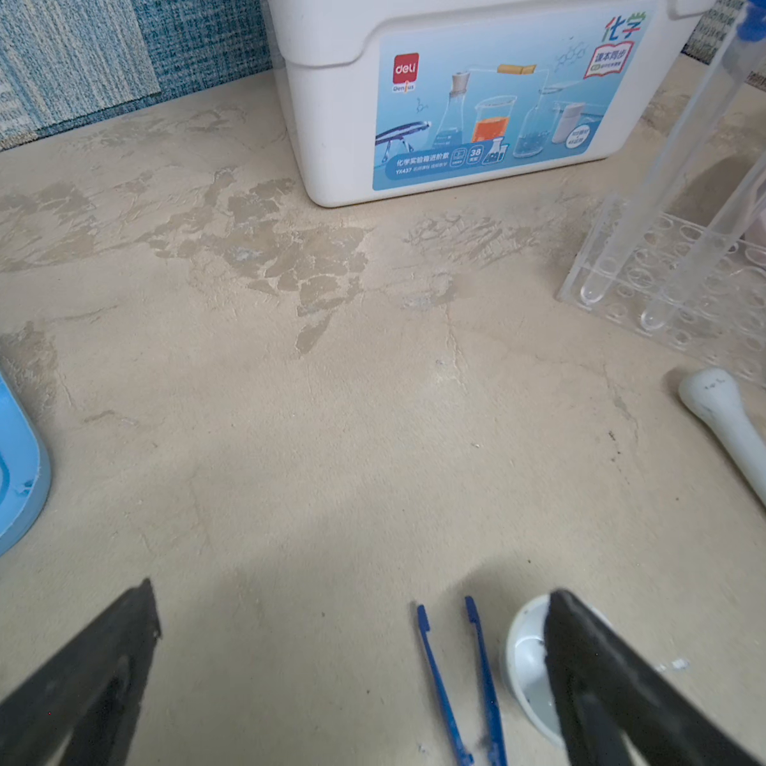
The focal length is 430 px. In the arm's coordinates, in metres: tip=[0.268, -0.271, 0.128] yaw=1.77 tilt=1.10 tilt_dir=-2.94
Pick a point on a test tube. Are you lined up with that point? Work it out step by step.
Test tube: at (736, 59)
Going straight down, the gripper lands at: (350, 663)
Error right in the picture ~ 0.161 m
Error up in the picture ~ 0.179 m
Picture right, in the arm's axes = (cos(yaw), sin(yaw)) = (cos(1.77), sin(1.77)) = (-0.198, 0.980)
Picture up, in the arm's axes = (-sin(yaw), cos(yaw)) = (-0.980, -0.198)
Move = error right * picture right + error up * picture up = 0.161 * (-0.198, 0.980) + 0.179 * (-0.980, -0.198) = (-0.207, 0.122) m
Goal = tip + move = (0.268, -0.271) + (-0.207, 0.122) = (0.061, -0.149) m
Distance to move = sqrt((-0.207)**2 + 0.122**2) = 0.240 m
Lined up (within 0.02 m)? 0.240 >= 0.02, so no
